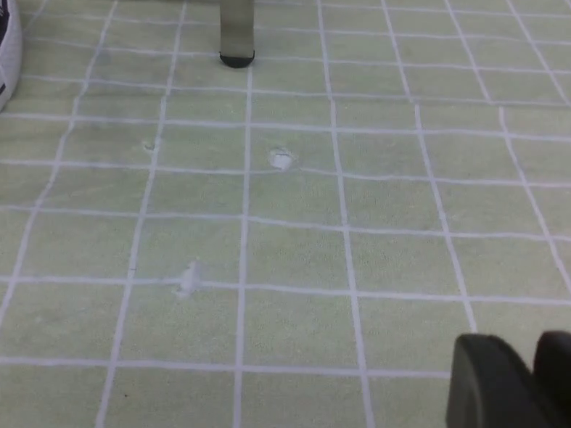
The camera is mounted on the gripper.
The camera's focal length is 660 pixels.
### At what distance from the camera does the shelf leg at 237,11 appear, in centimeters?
39.2 centimeters

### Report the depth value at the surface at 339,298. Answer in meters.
0.282 meters

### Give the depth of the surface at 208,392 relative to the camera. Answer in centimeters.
24.3 centimeters

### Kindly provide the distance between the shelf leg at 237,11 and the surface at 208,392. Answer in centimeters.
23.9 centimeters

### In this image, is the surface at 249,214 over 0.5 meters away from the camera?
no

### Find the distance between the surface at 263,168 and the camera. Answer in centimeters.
34.1 centimeters

